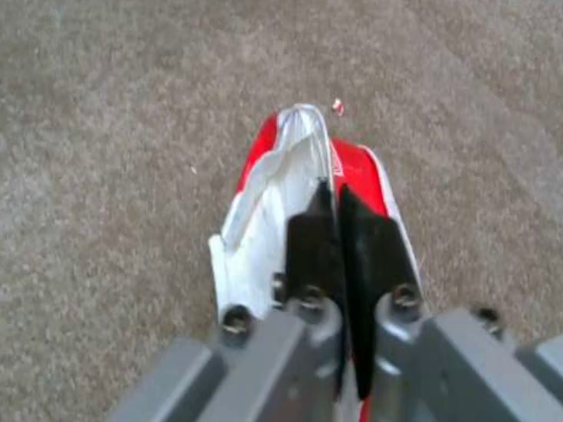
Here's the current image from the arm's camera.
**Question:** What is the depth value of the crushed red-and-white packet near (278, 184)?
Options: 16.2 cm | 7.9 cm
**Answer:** 16.2 cm

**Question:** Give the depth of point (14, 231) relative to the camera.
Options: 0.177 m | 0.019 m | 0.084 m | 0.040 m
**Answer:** 0.177 m

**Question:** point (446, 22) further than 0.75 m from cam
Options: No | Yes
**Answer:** No

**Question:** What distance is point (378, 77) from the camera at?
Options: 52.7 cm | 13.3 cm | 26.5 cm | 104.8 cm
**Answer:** 26.5 cm

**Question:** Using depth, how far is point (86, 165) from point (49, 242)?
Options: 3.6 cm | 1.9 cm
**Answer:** 3.6 cm

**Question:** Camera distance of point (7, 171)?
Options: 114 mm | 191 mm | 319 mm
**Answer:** 191 mm

